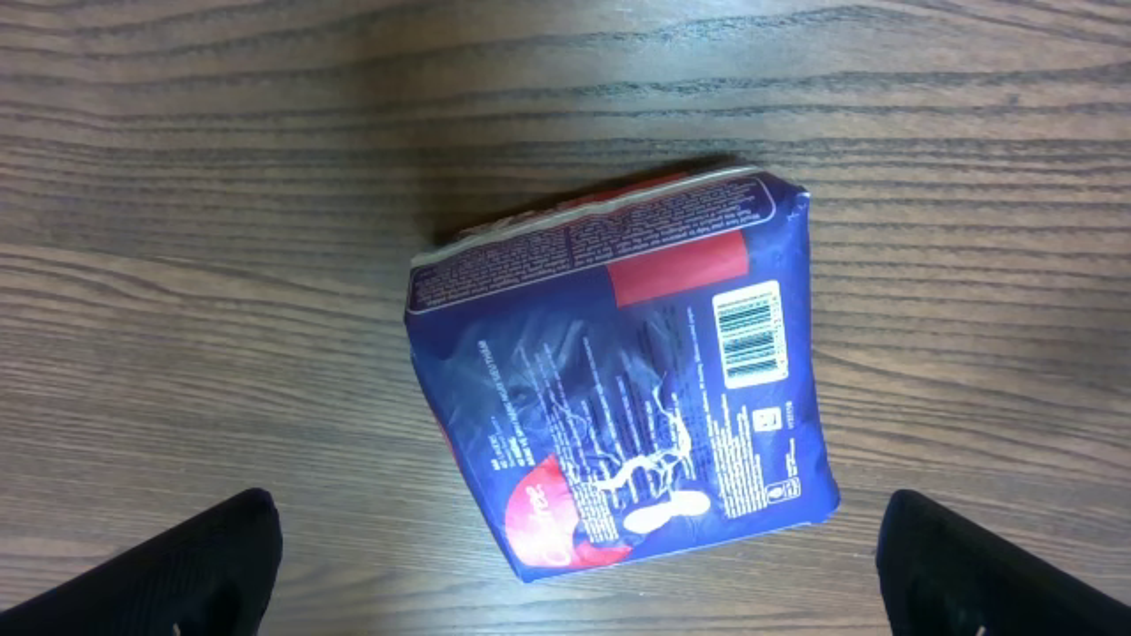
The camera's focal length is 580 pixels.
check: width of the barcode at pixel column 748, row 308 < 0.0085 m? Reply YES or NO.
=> NO
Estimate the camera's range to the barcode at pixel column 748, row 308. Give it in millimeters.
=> Around 160 mm
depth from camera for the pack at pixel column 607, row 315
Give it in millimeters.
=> Around 160 mm
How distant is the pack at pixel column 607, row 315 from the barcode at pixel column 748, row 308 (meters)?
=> Around 0.039 m
